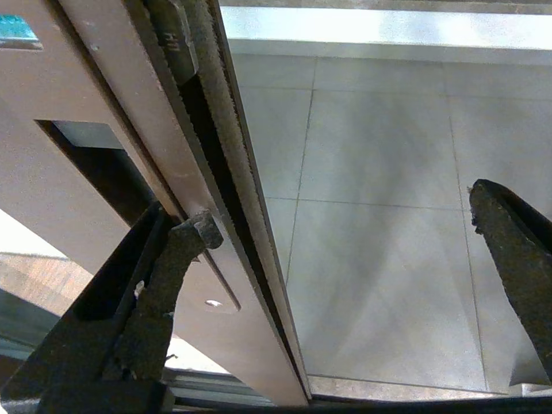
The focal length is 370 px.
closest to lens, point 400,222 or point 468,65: point 400,222
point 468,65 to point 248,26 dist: 1.01 m
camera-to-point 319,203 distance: 1.35 m
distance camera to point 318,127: 1.50 m
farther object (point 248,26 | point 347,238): point 248,26
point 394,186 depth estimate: 1.32 m
